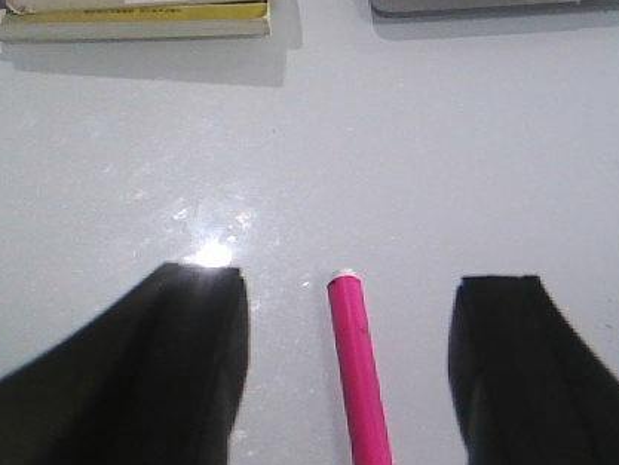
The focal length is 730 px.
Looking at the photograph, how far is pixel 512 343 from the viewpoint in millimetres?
97

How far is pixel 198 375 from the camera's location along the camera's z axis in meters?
0.095

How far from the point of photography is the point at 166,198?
14.44 inches

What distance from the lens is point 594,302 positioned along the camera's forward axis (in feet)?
1.103

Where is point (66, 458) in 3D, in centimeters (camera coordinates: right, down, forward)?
(-2.3, 2.1, 7.5)

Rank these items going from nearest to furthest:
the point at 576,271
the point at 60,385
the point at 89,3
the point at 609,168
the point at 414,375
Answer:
the point at 60,385 → the point at 414,375 → the point at 576,271 → the point at 609,168 → the point at 89,3

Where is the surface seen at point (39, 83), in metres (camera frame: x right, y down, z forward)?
(-0.147, -0.081, 0.403)

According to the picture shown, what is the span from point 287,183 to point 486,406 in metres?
0.288

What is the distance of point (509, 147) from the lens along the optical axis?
0.379 meters

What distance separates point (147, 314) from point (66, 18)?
1.144 ft

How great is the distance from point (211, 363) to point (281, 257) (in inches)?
9.95

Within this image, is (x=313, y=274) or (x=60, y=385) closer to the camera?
(x=60, y=385)

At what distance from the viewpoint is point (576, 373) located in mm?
91

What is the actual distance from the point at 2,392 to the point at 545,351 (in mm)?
65

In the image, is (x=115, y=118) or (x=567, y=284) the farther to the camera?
(x=115, y=118)

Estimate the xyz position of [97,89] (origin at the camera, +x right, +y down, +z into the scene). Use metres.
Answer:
(-0.116, -0.078, 0.401)

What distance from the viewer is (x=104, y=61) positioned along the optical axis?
0.411 metres

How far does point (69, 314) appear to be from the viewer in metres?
0.337

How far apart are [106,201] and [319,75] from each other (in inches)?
5.28

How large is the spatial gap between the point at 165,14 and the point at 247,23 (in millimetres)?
46

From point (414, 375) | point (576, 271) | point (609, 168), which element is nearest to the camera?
point (414, 375)

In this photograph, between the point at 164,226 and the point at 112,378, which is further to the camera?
the point at 164,226

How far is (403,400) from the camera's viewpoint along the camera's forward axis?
1.035 ft
